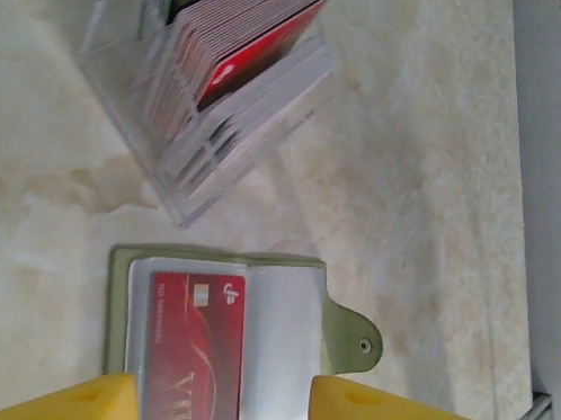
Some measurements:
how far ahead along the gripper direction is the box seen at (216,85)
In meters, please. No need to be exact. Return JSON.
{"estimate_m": 0.11}
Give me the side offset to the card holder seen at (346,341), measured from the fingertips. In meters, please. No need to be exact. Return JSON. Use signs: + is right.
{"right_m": 0.08}
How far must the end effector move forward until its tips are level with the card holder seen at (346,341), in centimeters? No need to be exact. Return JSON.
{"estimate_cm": 17}
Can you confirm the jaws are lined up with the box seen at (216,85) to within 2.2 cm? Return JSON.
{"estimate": false}
